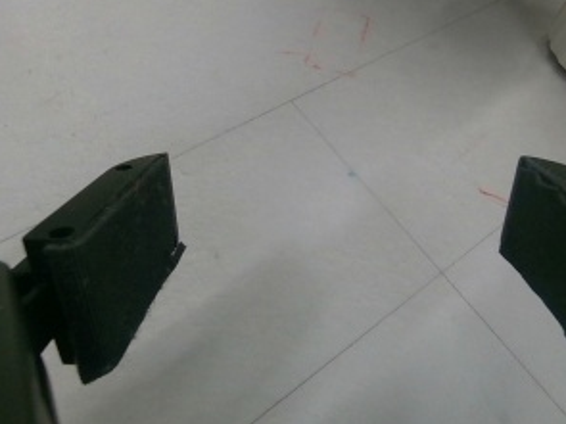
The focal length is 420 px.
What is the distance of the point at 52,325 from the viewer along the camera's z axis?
0.07 meters

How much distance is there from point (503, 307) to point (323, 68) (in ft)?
0.41

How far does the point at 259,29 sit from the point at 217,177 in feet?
0.27

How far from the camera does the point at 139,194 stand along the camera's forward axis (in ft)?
0.28

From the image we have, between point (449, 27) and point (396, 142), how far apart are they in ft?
0.27

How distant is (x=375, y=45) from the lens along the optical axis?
197 mm

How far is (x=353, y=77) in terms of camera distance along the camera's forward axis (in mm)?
186

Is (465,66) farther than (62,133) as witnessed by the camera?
Yes

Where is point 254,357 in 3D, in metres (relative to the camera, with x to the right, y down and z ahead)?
(-0.009, 0.045, 0.128)

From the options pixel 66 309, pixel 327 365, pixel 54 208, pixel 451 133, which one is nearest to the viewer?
pixel 66 309

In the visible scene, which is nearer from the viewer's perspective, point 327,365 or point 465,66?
point 327,365

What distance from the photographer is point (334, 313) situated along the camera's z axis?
0.14m

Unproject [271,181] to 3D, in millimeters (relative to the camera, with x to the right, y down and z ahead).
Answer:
(-4, -12, 159)

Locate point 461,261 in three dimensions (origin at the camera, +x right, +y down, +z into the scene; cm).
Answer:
(6.5, 1.8, 14.7)

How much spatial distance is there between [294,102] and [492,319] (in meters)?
0.11

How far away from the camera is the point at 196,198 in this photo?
15.4cm

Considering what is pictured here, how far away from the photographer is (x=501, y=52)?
199 mm

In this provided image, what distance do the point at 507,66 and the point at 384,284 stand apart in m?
0.13

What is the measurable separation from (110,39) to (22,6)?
0.145 feet

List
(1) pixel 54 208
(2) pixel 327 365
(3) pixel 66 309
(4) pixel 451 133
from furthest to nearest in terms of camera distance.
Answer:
(4) pixel 451 133 → (1) pixel 54 208 → (2) pixel 327 365 → (3) pixel 66 309

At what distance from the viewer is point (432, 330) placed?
0.13 m

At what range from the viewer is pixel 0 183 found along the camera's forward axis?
15.2 centimetres

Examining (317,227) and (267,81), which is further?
(267,81)
